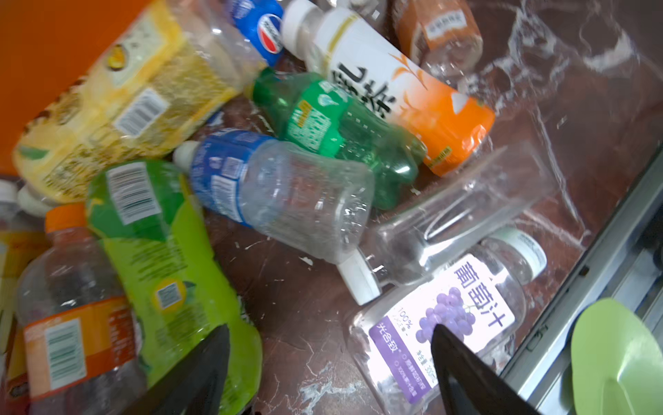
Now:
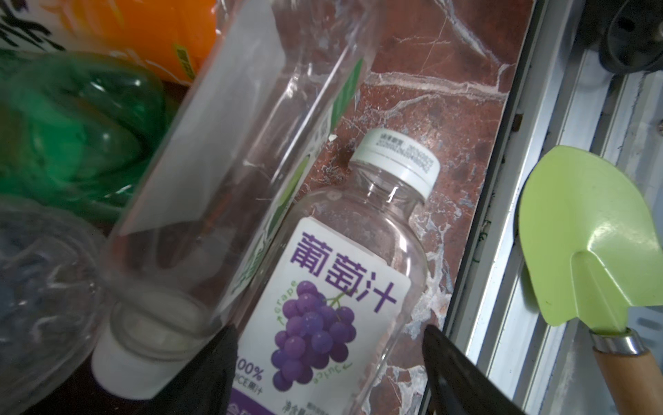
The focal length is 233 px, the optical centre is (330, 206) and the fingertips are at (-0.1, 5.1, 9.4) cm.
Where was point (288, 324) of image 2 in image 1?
[436, 306]
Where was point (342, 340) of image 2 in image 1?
[462, 332]
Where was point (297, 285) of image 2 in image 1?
[450, 287]
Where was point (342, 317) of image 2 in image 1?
[468, 318]
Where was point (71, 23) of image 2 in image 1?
[405, 116]
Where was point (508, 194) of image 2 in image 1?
[567, 314]
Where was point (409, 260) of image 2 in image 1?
[516, 307]
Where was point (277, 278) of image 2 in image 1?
[444, 277]
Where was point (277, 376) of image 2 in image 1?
[419, 332]
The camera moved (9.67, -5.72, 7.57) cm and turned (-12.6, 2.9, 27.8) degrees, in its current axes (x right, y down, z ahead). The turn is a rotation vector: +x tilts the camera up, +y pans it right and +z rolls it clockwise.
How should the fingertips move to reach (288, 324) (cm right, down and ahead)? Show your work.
Match in image 1: (436, 306)
Lens distortion: small
Without the rotation = (436, 306) rotated by (12.6, -2.9, -27.8) degrees = (439, 197)
Disparity in x = 439 − 288 = 151 px
Pixels from centre = 439 − 330 = 109 px
Depth = (focal length × move right − pixels from centre × move ahead) / disparity = (233 × 9.67 − 109 × 7.57) / 151 = (2253.11 − 825.13) / 151 = 1427.98 / 151 = 9.5 cm
Right of the camera ≈ -1.7 cm
Down from the camera ≈ 4.4 cm
From the fingertips = (right, down, depth) − fingertips = (-1.7, 4.4, 9.5) − (-0.1, 5.1, 9.4) = (-1.6, -0.7, 0.1) cm
Between the fingers? yes
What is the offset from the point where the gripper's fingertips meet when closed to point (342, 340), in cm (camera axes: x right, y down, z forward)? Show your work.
Match in image 1: (462, 332)
Lens distortion: small
Without the rotation = (462, 332) rotated by (12.6, -2.9, -27.8) degrees = (468, 207)
Disparity in y = 207 − 340 = -133 px
Pixels from centre = 207 − 206 = 1 px
Depth = (focal length × move down − pixels from centre × move ahead) / disparity = (233 × (-5.72) − 1 × 7.57) / (-133) = (-1332.76 − 7.57) / (-133) = -1340.33 / (-133) = 10.1 cm
Right of the camera ≈ 0.5 cm
Down from the camera ≈ 5.4 cm
From the fingertips = (right, down, depth) − fingertips = (0.5, 5.4, 10.1) − (-0.1, 5.1, 9.4) = (0.6, 0.3, 0.7) cm
Between the fingers? yes
